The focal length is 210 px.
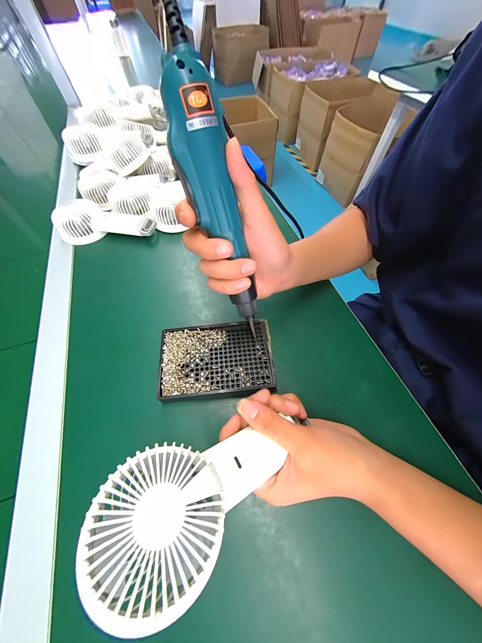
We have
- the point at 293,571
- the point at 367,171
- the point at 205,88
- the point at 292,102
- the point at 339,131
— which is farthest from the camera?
the point at 292,102

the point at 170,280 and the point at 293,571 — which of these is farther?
the point at 170,280

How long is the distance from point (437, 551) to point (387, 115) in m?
2.35

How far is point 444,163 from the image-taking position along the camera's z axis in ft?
0.70

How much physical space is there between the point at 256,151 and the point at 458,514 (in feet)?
5.99

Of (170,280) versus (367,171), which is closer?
(170,280)

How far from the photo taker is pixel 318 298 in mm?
319

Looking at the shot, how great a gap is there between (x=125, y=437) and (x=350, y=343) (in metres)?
0.29

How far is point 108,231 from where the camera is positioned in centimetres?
38.9

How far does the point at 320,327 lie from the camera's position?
301mm

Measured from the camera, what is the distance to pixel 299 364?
0.895 ft

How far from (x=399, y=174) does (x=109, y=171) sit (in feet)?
1.68

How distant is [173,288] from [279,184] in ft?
5.92

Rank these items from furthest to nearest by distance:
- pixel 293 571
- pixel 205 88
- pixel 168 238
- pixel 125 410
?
pixel 168 238 → pixel 125 410 → pixel 293 571 → pixel 205 88

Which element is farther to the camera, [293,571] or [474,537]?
[293,571]

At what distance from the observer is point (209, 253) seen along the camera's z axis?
0.19m

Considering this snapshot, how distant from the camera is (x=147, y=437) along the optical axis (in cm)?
23.1

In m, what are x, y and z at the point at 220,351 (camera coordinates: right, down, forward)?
(-0.027, 0.038, 0.275)

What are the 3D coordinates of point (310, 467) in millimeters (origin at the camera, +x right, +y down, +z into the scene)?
(53, 111, 162)

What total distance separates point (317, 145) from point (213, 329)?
6.900 feet

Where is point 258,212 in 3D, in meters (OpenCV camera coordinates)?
(0.015, -0.094, 0.185)

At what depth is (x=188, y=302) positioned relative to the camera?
1.083 feet

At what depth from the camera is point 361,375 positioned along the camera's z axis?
0.27m
